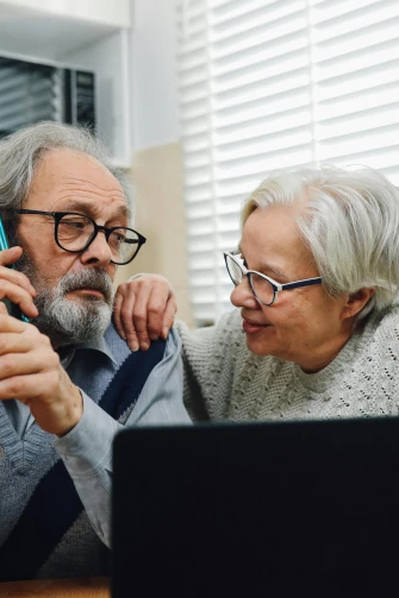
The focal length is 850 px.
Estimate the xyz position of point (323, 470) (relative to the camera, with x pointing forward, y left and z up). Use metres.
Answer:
(0.70, -0.10, -0.14)

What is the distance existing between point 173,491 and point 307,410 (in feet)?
2.62

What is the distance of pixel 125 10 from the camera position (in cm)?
303

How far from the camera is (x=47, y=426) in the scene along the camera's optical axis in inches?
40.5

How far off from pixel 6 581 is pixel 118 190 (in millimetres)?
672

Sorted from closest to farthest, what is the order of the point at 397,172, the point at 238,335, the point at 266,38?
the point at 238,335
the point at 397,172
the point at 266,38

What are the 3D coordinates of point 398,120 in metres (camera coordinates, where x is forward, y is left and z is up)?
(2.08, -0.48, 0.43)

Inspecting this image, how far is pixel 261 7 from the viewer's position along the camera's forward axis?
246cm

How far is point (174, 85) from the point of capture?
2907 mm

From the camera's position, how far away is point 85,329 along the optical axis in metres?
1.37

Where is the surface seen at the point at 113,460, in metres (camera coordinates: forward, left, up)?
(0.66, 0.07, -0.12)

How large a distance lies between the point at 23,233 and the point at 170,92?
5.29ft

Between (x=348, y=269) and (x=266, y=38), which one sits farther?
(x=266, y=38)

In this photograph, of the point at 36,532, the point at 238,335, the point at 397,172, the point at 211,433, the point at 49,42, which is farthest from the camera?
the point at 49,42

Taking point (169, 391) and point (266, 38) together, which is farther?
point (266, 38)

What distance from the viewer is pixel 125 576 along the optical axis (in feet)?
2.20

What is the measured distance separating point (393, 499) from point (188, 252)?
6.71 feet

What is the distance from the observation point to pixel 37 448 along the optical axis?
127 centimetres

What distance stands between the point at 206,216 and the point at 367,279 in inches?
51.4

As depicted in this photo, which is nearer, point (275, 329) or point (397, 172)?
point (275, 329)

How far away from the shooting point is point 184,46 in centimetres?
277

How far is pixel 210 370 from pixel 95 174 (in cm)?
44

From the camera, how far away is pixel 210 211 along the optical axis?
2670mm
